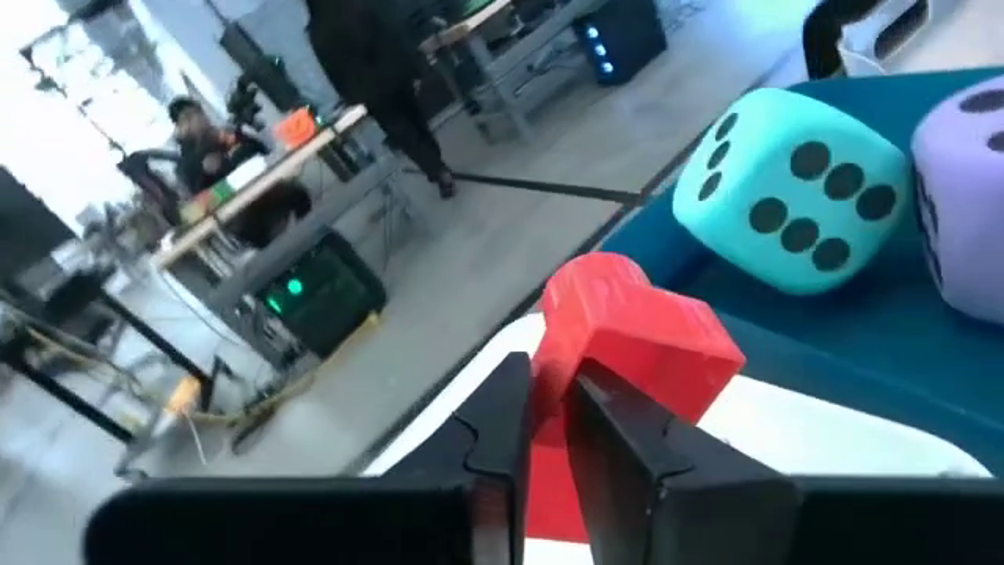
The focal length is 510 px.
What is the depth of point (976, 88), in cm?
20.9
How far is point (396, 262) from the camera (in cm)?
320.7
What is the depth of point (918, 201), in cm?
22.2
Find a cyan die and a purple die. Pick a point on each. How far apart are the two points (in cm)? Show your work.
Cyan die: pixel (793, 195), depth ≈ 23.2 cm
Purple die: pixel (960, 132), depth ≈ 19.5 cm
Offset across the image ≈ 4.8 cm
Depth offset = 23.2 - 19.5 = 3.7 cm
Total distance = √(offset across the image² + depth offset²) = √(4.8² + 3.7²) = 6.1 cm
